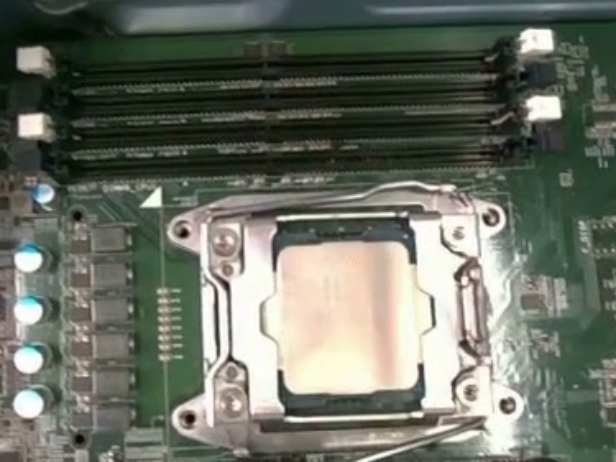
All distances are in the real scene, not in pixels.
**Question:** How far from the spot at (78,341) is the spot at (498,334)?
**Answer:** roughly 125 millimeters

**Question:** what is distance of the spot at (498,334) to the camera
**Answer:** roughly 202 millimeters

**Question:** Could you estimate how far the spot at (434,298) is from the camera?
**Answer:** roughly 194 millimeters

**Question:** What's the distance from my viewpoint to the spot at (257,23)?
**Answer:** roughly 206 millimeters

**Question:** What's the z-distance of the spot at (491,102) from the camera?
**Answer:** roughly 208 millimeters

**Question:** Depth reading at the spot at (78,341)?
**Answer:** roughly 186 millimeters

